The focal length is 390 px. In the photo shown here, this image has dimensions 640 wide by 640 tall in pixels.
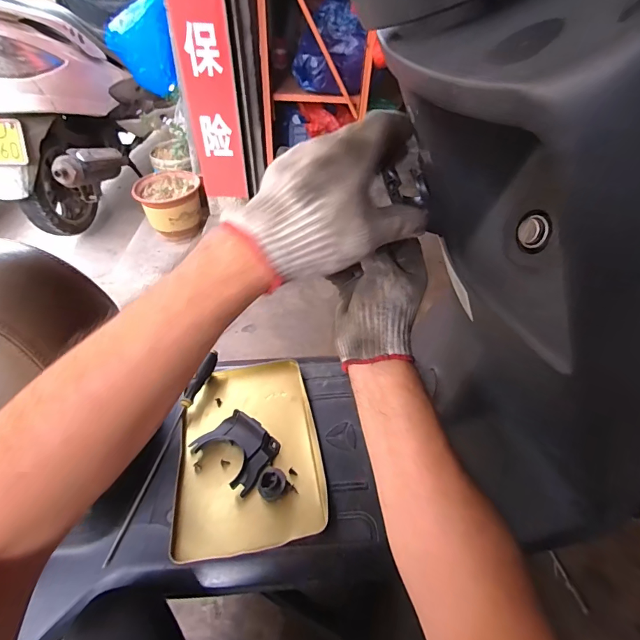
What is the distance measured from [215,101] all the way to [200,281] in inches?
61.16

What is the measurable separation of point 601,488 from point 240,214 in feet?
1.17

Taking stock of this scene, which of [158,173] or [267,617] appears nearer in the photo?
[267,617]

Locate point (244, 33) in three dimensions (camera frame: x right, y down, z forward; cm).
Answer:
(-26.7, -100.6, 137.0)

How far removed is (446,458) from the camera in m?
0.30

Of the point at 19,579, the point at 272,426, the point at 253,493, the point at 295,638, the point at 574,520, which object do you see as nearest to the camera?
the point at 19,579

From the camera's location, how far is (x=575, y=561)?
0.94 metres

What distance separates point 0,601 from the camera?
0.701 feet

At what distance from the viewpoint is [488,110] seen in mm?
158

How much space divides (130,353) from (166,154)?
6.935 feet

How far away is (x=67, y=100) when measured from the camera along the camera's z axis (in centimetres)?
167.3

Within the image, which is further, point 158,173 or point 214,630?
point 158,173

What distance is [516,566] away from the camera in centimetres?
27.3

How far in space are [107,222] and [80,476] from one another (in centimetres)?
248.7

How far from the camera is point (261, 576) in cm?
52.7

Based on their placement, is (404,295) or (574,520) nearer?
(404,295)

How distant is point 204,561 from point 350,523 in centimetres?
19.8

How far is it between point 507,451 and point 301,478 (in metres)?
0.30

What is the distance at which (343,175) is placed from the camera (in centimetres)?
24.2

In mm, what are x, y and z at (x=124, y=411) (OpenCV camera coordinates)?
(-117, 54, 233)

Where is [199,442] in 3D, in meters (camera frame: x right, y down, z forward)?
(-0.191, 0.194, 0.617)

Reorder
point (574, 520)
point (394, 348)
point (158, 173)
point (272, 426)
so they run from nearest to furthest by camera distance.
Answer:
1. point (394, 348)
2. point (574, 520)
3. point (272, 426)
4. point (158, 173)

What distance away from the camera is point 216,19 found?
1.33 metres
